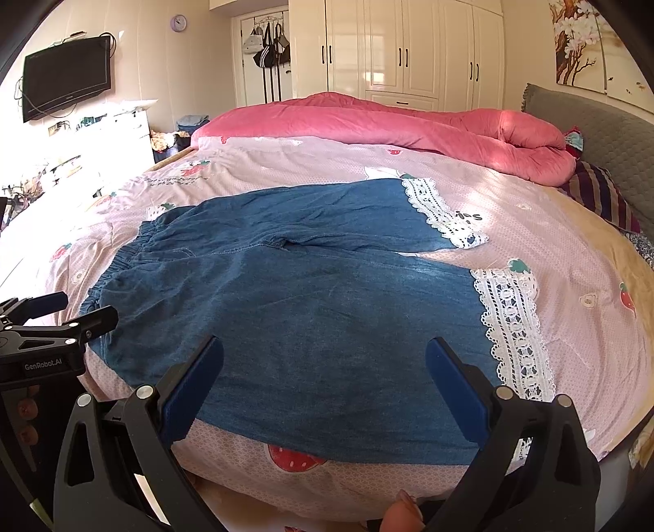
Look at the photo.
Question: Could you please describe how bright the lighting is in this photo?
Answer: Bright and well lit.

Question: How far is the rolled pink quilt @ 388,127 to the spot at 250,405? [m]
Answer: Best guess: 0.770 m.

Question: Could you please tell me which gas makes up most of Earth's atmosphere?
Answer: Nitrogen makes up most of Earth's atmosphere.

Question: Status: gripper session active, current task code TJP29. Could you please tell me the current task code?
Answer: The current task code is TJP29.

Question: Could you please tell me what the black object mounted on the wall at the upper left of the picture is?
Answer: A flat-screen television.

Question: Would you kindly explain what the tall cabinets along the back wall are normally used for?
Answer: They are normally used for storing clothes and other household belongings.

